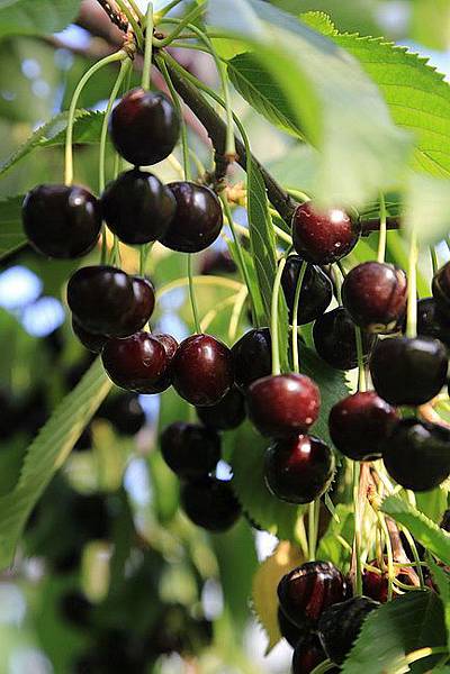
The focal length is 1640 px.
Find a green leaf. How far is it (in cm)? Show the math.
Location: (264, 255)
Opposite edges: (249, 156), (285, 367)
Span in the image = √((285 - 249)² + (367 - 156)²) = 214 px
Physical span ≈ 6.2 cm
Distance from the camera = focal length · physical span / span in the image = 1640 · 6.2 / 214 = 47.5 cm
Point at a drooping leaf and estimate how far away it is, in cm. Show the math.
Location: (270, 585)
Opposite edges: (266, 653), (282, 540)
Span in the image = √((282 - 266)² + (653 - 540)²) = 114 px
Physical span ≈ 4.1 cm
Distance from the camera = focal length · physical span / span in the image = 1640 · 4.1 / 114 = 59.0 cm
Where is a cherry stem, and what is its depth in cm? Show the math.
Location: (73, 109)
Opposite edges: (64, 181), (110, 54)
Span in the image = √((110 - 64)² + (181 - 54)²) = 135 px
Physical span ≈ 3.9 cm
Distance from the camera = focal length · physical span / span in the image = 1640 · 3.9 / 135 = 47.4 cm
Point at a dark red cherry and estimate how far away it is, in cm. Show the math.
Location: (62, 220)
Opposite edges: (24, 202), (98, 237)
Span in the image = √((98 - 24)² + (237 - 202)²) = 82 px
Physical span ≈ 2.1 cm
Distance from the camera = focal length · physical span / span in the image = 1640 · 2.1 / 82 = 42.0 cm
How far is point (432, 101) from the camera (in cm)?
48.6
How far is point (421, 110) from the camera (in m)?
0.49
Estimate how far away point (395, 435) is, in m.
0.43
